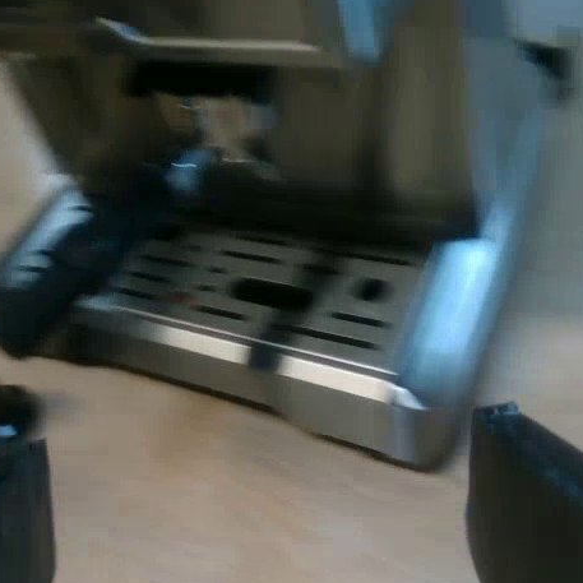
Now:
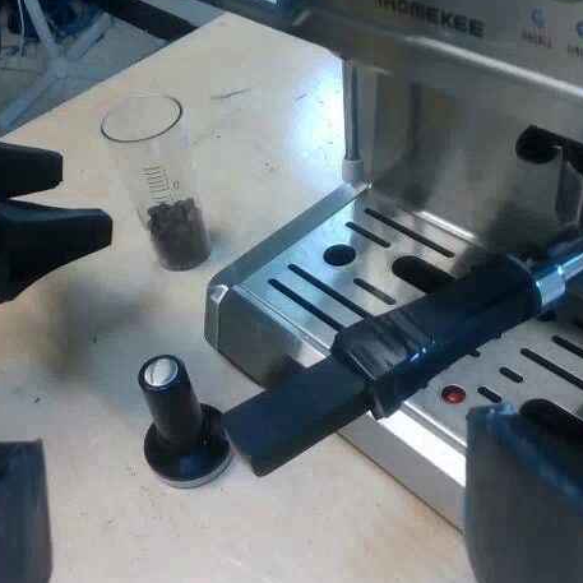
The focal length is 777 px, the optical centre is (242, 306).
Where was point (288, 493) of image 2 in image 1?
[90, 425]
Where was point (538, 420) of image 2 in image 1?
[244, 292]
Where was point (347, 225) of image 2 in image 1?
[78, 209]
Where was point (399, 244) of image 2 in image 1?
hidden
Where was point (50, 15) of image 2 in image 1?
out of view
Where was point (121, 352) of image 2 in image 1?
out of view
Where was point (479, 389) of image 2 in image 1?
[200, 287]
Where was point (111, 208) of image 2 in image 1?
out of view
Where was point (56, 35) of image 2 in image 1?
out of view
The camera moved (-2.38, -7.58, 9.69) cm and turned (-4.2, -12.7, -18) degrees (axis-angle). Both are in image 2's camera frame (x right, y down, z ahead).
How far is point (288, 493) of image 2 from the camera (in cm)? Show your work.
Same point in image 1: (90, 425)
Lens distortion: small
Corrected for the turn = (90, 425) rotated by (4.2, 12.7, 18) degrees = (242, 341)
Shift in y = 341 - 493 = -152 px
Pixels from centre = 341 - 306 = 35 px
Depth = (focal length × move down - pixels from centre × move ahead) / shift = (777 × (-7.58) - 35 × 9.69) / (-152) = (-5889.66 - 339.15) / (-152) = -6228.81 / (-152) = 41.0 cm
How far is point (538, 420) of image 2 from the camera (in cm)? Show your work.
Same point in image 1: (244, 292)
Lens distortion: small
Corrected for the turn = (244, 292) rotated by (4.2, 12.7, 18) degrees = (430, 263)
Shift in y = 263 - 420 = -157 px
Pixels from centre = 263 - 306 = -43 px
Depth = (focal length × move down - pixels from centre × move ahead) / shift = (777 × (-7.58) - (-43) × 9.69) / (-157) = (-5889.66 - (-416.67)) / (-157) = -5472.99 / (-157) = 34.9 cm
